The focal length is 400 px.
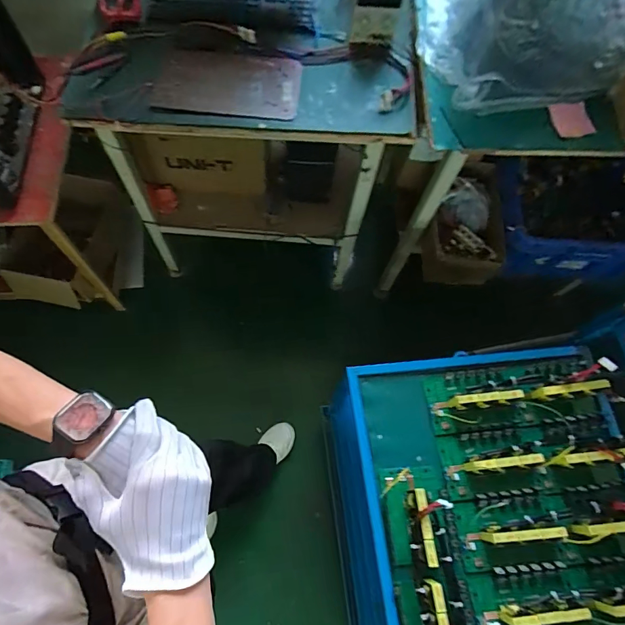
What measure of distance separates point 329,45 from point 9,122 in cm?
86.9

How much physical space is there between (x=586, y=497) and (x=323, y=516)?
2.612 feet

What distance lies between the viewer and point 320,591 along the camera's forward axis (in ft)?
3.949

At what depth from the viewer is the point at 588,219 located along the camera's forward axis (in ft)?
4.300

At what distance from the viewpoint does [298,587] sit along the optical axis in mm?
1222

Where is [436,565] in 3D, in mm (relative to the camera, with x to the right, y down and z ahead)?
(223, 467, 715)

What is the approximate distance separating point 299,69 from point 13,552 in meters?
1.087

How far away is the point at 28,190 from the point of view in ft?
3.483

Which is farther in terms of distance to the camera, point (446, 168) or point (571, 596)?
point (446, 168)

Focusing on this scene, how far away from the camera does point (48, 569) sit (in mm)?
328

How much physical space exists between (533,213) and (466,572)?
3.309 feet

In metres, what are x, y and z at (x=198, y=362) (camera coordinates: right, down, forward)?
(-0.535, 0.241, 1.796)

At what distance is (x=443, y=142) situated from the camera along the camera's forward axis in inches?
39.06

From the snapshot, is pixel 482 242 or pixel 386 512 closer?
pixel 386 512

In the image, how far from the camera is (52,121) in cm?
115.3

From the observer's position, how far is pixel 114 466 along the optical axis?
0.335m

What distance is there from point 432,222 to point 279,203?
0.506 m

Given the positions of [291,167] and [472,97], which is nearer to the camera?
[472,97]

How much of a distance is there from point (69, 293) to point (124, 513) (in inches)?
49.24

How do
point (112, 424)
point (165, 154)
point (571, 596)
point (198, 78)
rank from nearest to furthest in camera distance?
point (112, 424) < point (571, 596) < point (198, 78) < point (165, 154)

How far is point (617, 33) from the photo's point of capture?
37.10 inches

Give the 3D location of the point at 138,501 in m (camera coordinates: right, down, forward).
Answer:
(-0.152, 0.166, 0.319)

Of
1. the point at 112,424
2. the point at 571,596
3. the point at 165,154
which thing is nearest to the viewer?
the point at 112,424
